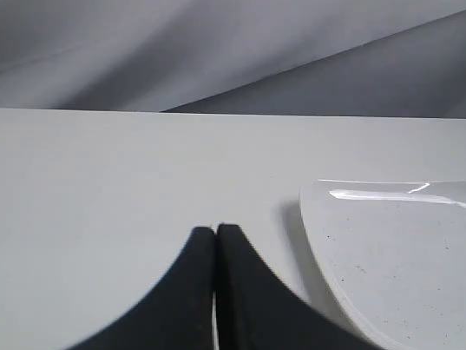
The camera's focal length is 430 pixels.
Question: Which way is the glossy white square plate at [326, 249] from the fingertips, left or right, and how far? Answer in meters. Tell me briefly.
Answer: Looks like 0.11 m to the right.

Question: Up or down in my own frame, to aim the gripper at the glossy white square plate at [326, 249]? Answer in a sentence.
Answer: Move the gripper down.

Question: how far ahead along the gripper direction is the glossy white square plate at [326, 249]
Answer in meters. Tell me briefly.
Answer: About 0.25 m.

